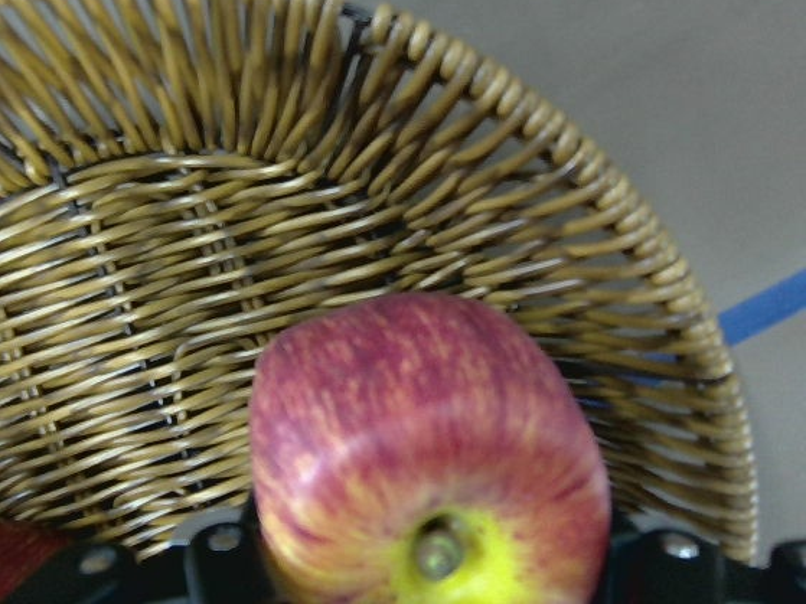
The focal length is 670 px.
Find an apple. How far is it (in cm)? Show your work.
Pixel: (428, 467)
Endpoints: (251, 448), (597, 448)
Span in pixels = 597 - 251 = 346 px
Real span: about 5.8 cm
Distance from the camera = focal length * real span / span in pixels = 670 * 5.8 / 346 = 11.2 cm
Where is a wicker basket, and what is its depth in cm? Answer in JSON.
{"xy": [153, 160], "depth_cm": 16.3}
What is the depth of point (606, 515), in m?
0.11
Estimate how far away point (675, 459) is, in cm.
16.7
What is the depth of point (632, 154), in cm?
17.1
